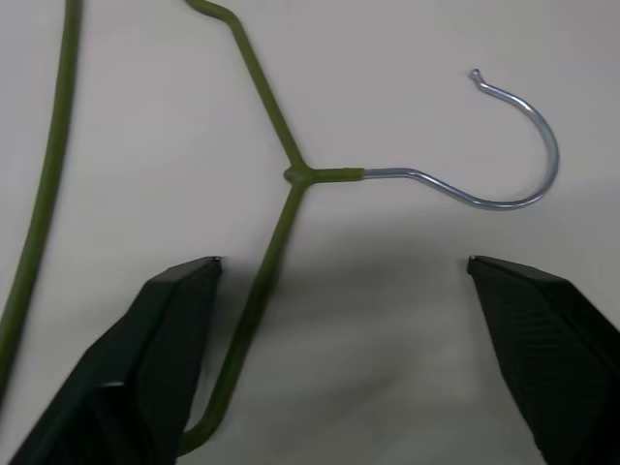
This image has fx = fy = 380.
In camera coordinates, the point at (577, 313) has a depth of 6.7 centimetres.
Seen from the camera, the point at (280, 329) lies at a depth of 9.7 centimetres.
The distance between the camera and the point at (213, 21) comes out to 12.7 centimetres.
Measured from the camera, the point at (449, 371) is 9.7 centimetres away.
